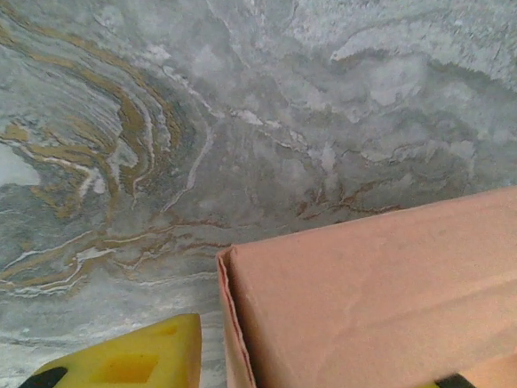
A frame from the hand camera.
How far to the left or right of where the gripper is pointing is the paper box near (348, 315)? Roughly is fine.
=> 2 cm to the right
Up or down, going by the wrist camera, to point the end effector at the paper box?
=> up
What distance separates the paper box from the camera? Roughly is fine.
=> 7 cm
